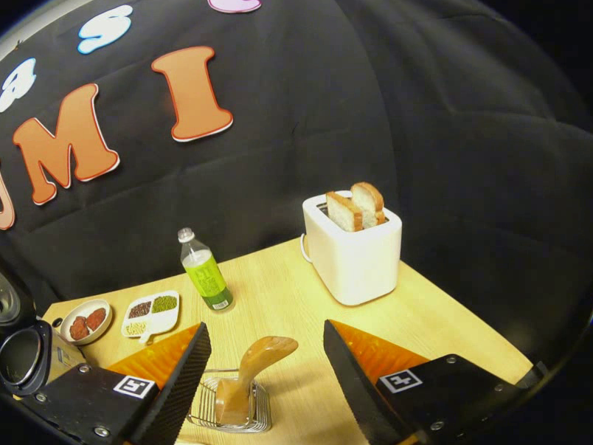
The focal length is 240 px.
Question: Estimate the distance from the camera to the toaster at (352, 252).
Options: 13.2 in | 8.9 in
Answer: 13.2 in

Question: Next, the distance between the point at (248, 186) and the toaster at (352, 252).
Options: 3.1 in | 5.2 in | 15.2 in | 8.9 in
Answer: 15.2 in

Question: From where this photo was taken, how far away is the point at (189, 137)?
Options: 9.5 in | 20.3 in | 4.4 in
Answer: 20.3 in

Question: Would you say the bottle at (204, 271) lies more than 9 in from where the camera is?
Options: Yes | No
Answer: Yes

